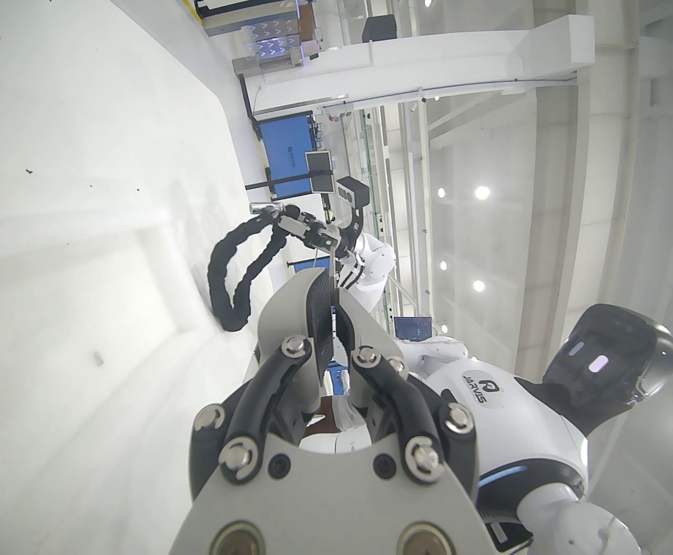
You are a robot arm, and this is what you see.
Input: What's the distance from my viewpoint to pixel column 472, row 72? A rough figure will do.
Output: Approximately 11 feet.
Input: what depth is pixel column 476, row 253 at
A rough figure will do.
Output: About 16 feet from the camera.
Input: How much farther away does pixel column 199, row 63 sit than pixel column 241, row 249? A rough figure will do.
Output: I'd say 6 feet.
